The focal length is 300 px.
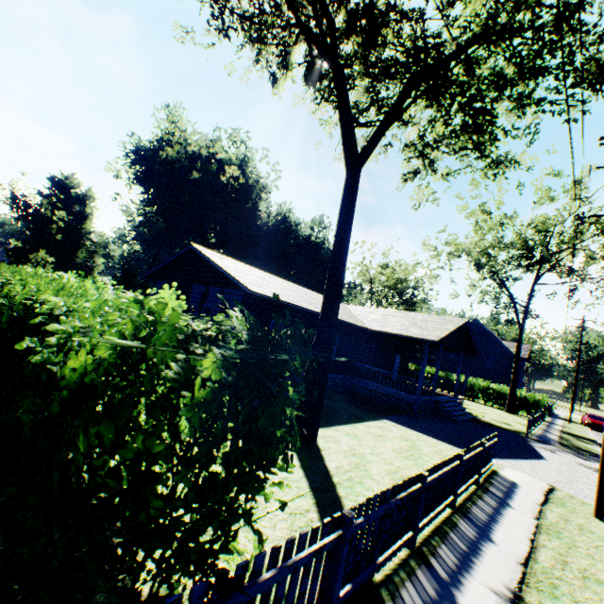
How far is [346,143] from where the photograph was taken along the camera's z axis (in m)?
11.1

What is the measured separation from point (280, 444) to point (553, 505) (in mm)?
10174

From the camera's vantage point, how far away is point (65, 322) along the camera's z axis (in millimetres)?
2488

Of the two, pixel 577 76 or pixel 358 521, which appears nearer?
pixel 358 521

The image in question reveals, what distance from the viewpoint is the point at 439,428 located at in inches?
609

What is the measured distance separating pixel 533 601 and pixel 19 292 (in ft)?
32.8

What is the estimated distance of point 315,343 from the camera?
9750 mm

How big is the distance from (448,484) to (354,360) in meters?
14.4

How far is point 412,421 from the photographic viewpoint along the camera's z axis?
15.8 metres

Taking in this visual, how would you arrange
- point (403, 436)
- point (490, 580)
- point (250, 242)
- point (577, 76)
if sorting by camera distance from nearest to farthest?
point (490, 580)
point (577, 76)
point (403, 436)
point (250, 242)

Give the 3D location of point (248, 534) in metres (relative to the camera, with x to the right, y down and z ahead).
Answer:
(-0.83, 3.61, 4.69)

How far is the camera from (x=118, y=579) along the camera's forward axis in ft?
6.62

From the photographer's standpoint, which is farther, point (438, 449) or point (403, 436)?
point (403, 436)

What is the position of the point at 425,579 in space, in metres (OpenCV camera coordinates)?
(1.81, 4.09, 4.45)

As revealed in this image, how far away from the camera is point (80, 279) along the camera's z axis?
302 inches

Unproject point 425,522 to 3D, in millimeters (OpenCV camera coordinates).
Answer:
(2316, 4144, 5680)

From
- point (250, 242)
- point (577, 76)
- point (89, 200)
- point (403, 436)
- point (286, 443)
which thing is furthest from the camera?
point (89, 200)

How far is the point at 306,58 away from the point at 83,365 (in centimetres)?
1882

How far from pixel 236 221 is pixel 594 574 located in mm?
47762

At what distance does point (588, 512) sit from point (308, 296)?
15105 millimetres

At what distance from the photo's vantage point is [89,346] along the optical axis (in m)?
2.29

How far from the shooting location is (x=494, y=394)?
33.0 m

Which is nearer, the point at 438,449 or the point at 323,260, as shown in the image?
the point at 438,449
